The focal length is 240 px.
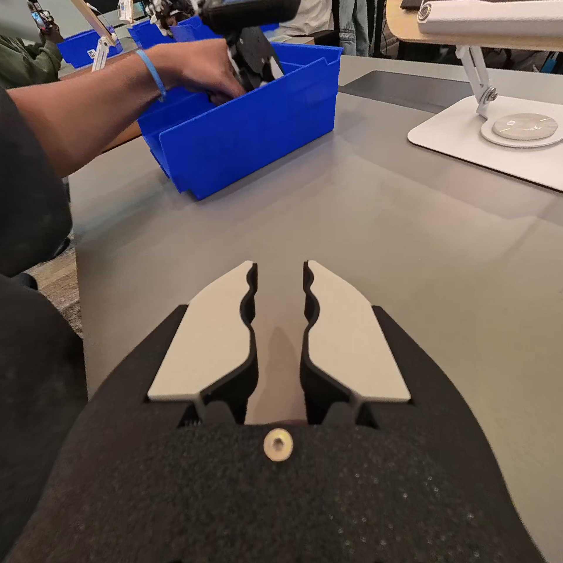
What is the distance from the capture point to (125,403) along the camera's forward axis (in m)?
0.06

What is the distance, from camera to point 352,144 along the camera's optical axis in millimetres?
373

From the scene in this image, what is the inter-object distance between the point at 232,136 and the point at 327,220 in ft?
0.59

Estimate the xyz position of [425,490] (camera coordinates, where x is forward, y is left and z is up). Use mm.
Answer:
(43, -26, -38)

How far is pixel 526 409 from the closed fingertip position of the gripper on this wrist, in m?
0.18

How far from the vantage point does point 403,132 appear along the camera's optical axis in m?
0.36

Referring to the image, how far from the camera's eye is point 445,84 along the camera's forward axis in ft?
1.39

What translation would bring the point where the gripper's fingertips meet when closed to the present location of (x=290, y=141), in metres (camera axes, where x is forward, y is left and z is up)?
(0.236, -0.015, 0.216)

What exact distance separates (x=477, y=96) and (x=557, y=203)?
0.20 meters

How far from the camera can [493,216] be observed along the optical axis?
0.786 feet

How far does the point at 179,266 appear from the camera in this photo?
29.0 centimetres

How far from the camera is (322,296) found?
99 mm

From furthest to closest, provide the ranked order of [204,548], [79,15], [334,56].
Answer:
[79,15]
[334,56]
[204,548]

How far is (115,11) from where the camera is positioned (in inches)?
118.20

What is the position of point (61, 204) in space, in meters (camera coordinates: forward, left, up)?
(0.305, 0.285, 0.099)

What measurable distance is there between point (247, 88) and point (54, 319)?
0.39 metres

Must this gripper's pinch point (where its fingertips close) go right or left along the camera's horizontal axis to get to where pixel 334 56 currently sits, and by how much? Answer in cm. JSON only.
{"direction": "right", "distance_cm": 7.7}

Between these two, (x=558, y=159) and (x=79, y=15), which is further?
(x=79, y=15)

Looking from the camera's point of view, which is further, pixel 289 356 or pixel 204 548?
pixel 289 356

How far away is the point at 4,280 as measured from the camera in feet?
0.75

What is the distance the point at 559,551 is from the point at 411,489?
16.4 cm

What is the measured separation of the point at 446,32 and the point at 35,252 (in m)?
0.51

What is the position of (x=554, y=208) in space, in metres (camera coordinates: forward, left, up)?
(0.230, -0.267, 0.071)

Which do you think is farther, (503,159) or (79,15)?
(79,15)

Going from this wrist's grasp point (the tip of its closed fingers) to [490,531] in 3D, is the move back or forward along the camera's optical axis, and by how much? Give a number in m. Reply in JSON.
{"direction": "back", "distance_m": 0.104}

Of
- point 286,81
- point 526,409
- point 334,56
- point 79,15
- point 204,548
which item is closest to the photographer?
point 204,548

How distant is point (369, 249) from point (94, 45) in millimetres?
2028
